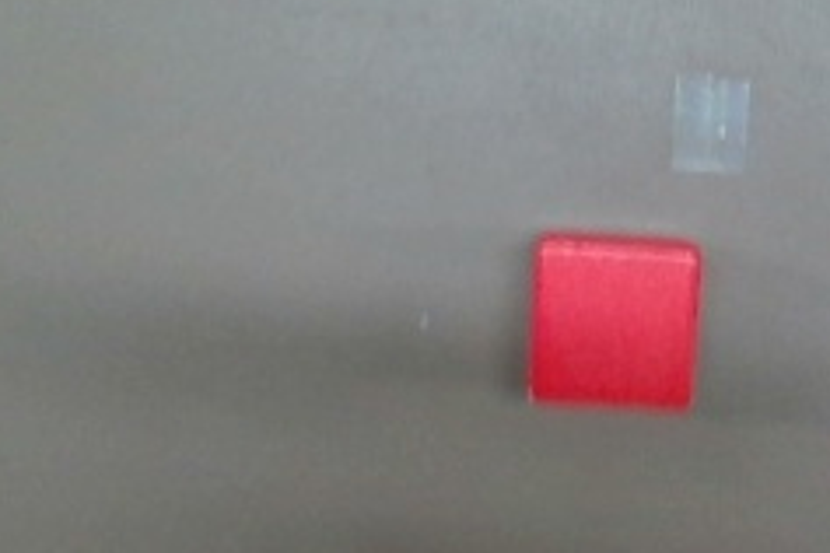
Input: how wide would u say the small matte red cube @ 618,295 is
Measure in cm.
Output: 4.8 centimeters
